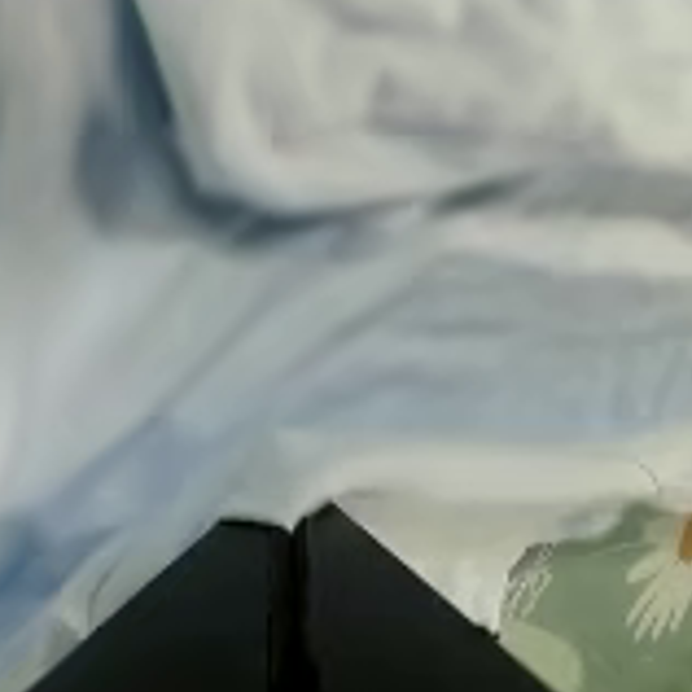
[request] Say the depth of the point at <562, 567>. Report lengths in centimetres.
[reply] 39.6
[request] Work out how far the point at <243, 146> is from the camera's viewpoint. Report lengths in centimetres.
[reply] 21.8
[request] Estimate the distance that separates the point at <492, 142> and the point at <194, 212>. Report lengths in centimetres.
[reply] 9.0
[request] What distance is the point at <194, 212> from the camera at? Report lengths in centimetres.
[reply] 21.9
